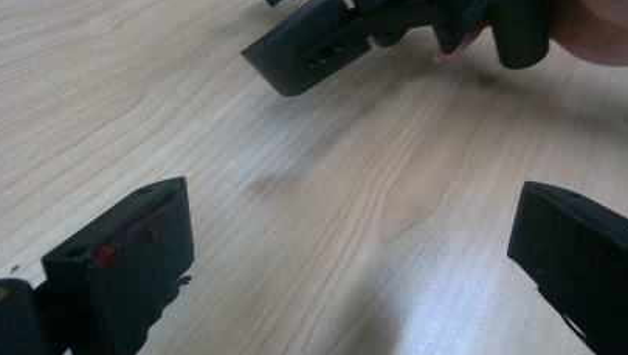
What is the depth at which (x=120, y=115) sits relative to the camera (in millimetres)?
155

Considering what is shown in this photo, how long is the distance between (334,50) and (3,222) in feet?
0.435

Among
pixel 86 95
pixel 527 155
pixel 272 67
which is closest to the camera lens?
pixel 272 67

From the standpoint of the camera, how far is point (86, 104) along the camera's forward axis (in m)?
0.155

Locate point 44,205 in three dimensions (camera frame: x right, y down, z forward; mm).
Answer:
(-102, 11, 127)

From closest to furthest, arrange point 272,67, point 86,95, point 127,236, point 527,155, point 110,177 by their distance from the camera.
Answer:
point 127,236, point 272,67, point 110,177, point 86,95, point 527,155

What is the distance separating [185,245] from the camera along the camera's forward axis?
0.080m

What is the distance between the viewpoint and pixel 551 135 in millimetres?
190

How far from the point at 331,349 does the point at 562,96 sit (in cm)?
21.2

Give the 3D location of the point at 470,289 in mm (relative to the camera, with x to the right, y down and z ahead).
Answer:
(63, 45, 134)

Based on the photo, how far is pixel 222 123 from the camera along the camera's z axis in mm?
161

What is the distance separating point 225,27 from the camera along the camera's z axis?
7.84 inches

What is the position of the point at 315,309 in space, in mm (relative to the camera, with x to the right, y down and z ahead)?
(1, 48, 121)

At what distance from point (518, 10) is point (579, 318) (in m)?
0.139

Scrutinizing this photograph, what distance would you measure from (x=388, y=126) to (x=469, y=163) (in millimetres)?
45

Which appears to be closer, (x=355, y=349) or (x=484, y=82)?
(x=355, y=349)

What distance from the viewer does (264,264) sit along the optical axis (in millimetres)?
128

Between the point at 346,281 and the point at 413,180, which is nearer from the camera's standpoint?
the point at 346,281

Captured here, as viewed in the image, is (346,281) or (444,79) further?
(444,79)

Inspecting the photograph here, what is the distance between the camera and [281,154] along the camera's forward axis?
0.156m

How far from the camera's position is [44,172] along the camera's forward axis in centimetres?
13.4

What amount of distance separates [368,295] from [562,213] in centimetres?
7.4

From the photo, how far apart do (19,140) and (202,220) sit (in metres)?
0.085
